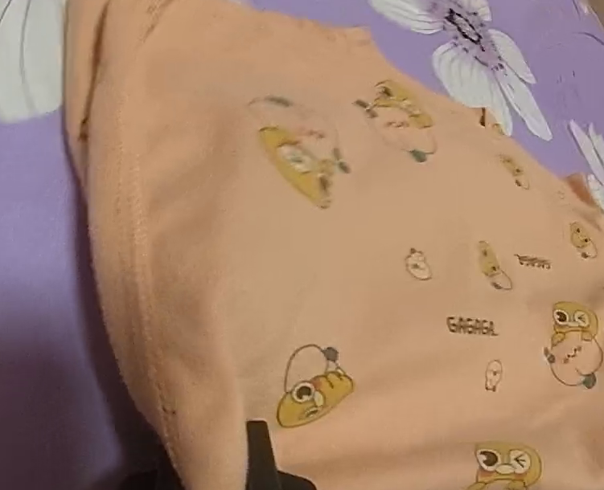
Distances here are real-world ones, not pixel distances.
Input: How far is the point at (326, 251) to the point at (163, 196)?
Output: 5.3 centimeters
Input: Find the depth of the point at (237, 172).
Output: 14.2 centimeters
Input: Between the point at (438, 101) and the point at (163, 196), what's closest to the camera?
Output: The point at (163, 196)
